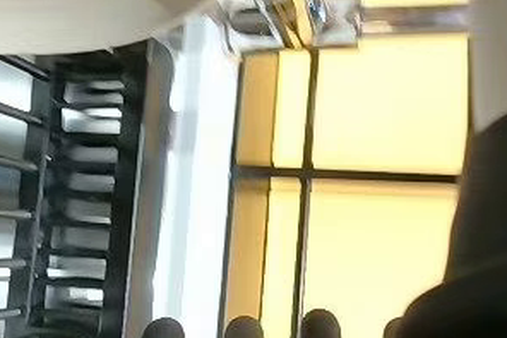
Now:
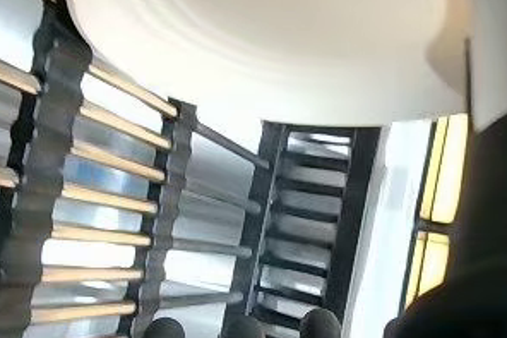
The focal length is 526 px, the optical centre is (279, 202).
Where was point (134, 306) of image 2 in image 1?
out of view
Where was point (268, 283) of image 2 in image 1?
[51, 246]
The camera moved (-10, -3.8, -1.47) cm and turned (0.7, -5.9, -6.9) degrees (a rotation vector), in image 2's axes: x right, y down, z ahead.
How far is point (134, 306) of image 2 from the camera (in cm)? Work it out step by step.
In image 1: out of view, so can't triangulate
Depth ≈ 24.6 cm
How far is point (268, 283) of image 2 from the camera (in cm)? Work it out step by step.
In image 1: (51, 246)
Lens distortion: small
Without the rotation = (51, 246) rotated by (-0.7, 5.9, 6.9) degrees = (109, 227)
Disparity in x = 109 - 268 = -159 px
Pixels from centre = 109 - 279 = -170 px
Depth = (focal length * move right - pixels from centre * move ahead) / disparity = (526 * (-10) - (-170) * (-1.47)) / (-159) = (-5260 - 249.9) / (-159) = -5509.9 / (-159) = 34.7 cm
